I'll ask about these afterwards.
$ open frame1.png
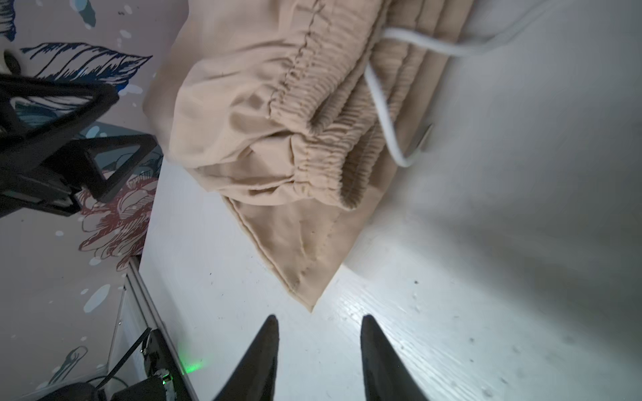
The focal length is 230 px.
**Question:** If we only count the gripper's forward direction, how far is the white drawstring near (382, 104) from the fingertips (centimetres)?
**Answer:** Roughly 6.8 centimeters.

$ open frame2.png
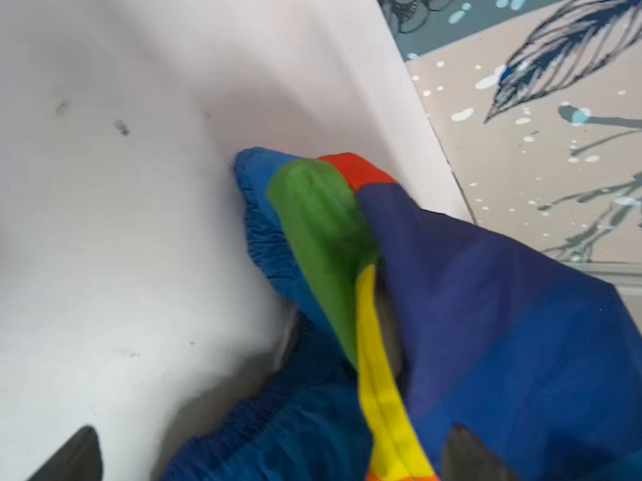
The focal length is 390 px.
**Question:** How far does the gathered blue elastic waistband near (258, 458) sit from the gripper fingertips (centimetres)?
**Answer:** The fingertips are 8.6 centimeters from the gathered blue elastic waistband near (258, 458).

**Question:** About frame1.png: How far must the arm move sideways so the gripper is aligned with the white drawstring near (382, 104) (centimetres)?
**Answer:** 3.6 centimeters to the right to line up with the white drawstring near (382, 104).

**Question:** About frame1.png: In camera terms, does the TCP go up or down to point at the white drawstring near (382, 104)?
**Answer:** Up, as the camera sees it.

